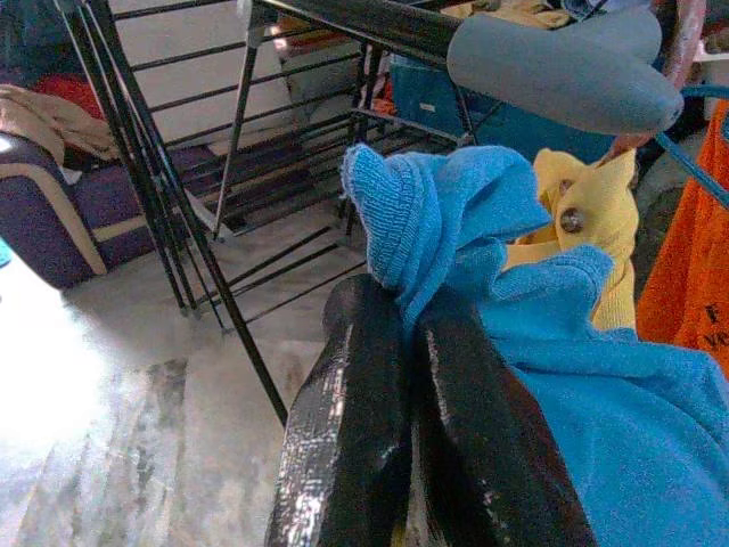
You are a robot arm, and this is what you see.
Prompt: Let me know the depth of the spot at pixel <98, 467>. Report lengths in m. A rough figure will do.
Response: Close to 0.91 meters.

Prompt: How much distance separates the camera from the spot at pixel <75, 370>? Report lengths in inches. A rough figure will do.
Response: I'd estimate 45 inches.

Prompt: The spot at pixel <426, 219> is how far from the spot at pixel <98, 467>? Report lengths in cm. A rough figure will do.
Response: About 107 centimeters, straight-line.

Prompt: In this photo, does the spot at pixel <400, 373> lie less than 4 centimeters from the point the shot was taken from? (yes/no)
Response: no

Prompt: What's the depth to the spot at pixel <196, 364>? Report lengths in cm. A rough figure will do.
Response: I'd estimate 111 centimeters.

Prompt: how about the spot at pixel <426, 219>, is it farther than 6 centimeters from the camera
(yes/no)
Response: yes

